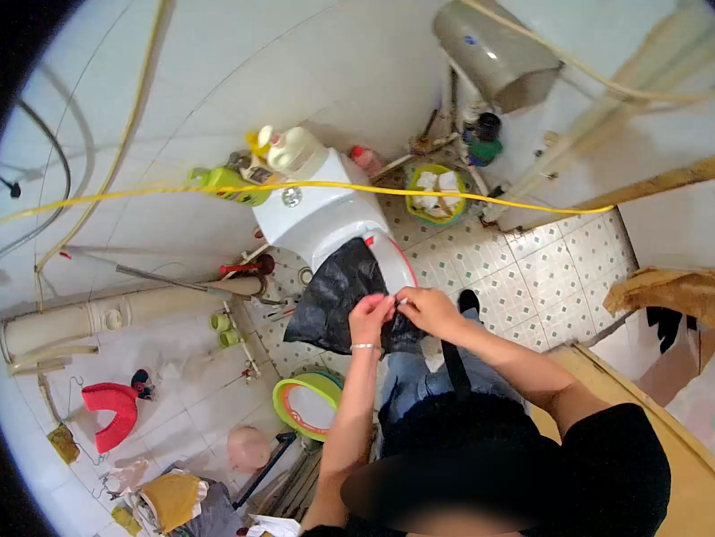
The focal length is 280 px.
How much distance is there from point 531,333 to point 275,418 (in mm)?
1473

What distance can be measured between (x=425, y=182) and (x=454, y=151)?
0.382 m

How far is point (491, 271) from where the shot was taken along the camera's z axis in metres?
1.228

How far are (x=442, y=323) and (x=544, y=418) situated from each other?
0.786ft

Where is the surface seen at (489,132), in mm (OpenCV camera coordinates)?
(364, -397, 650)

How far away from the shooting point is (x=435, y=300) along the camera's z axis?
423mm

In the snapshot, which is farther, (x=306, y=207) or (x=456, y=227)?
(x=456, y=227)

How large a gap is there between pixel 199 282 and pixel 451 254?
4.031 ft

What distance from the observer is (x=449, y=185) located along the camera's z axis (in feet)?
3.373

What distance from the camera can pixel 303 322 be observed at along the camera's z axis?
0.638 metres

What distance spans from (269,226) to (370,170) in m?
0.477

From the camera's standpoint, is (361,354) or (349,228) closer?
(361,354)

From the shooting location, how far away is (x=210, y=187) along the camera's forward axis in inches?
25.82

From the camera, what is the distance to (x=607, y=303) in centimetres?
103.2

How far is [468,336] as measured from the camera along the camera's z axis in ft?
1.256

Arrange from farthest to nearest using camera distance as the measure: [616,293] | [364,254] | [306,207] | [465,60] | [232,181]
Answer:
[616,293]
[306,207]
[232,181]
[364,254]
[465,60]

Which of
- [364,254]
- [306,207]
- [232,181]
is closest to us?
[364,254]

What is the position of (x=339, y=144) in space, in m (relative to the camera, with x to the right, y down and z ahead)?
(-0.072, -0.434, 0.896)

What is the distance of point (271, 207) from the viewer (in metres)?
0.850

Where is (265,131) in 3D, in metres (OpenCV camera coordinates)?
(-0.216, -0.308, 0.544)

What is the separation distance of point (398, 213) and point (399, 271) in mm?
514

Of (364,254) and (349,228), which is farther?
(349,228)

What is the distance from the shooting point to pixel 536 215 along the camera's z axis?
97.8 centimetres
